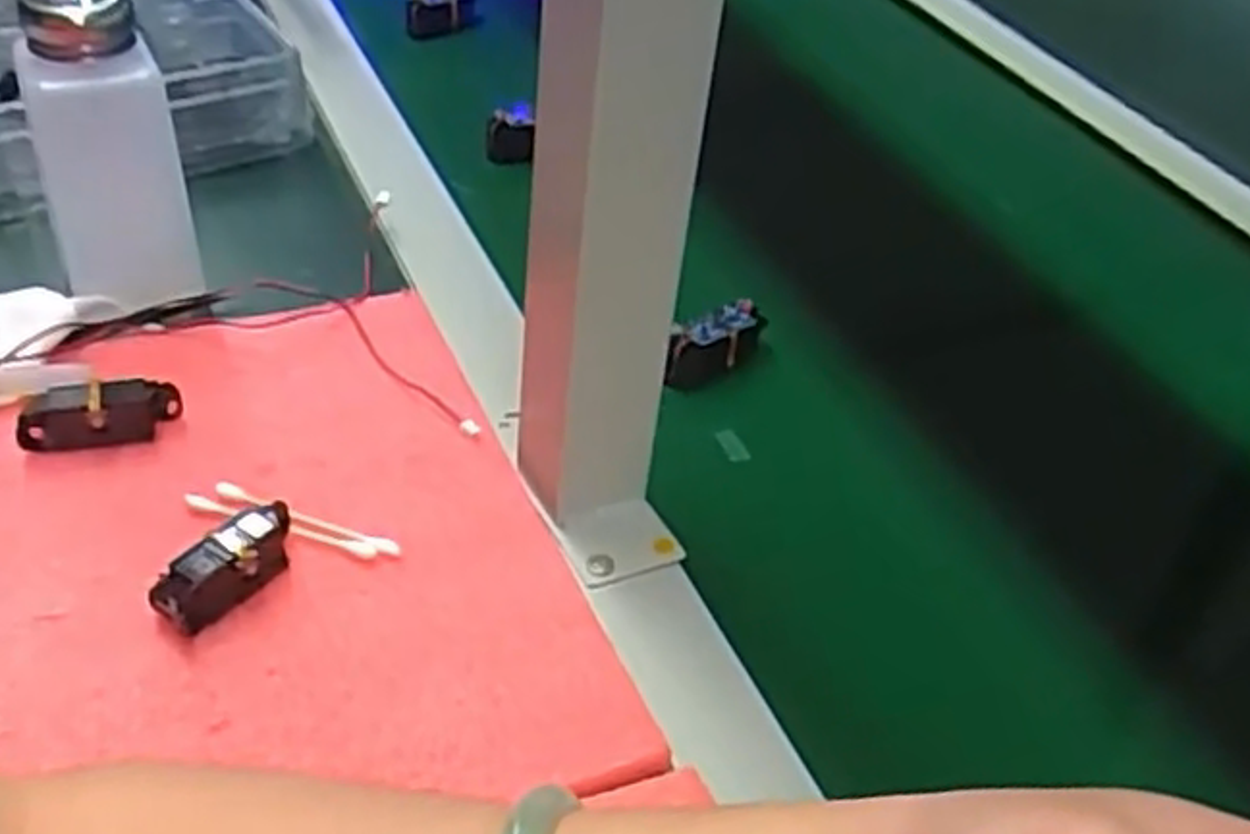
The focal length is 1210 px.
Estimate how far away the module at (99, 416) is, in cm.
44.9
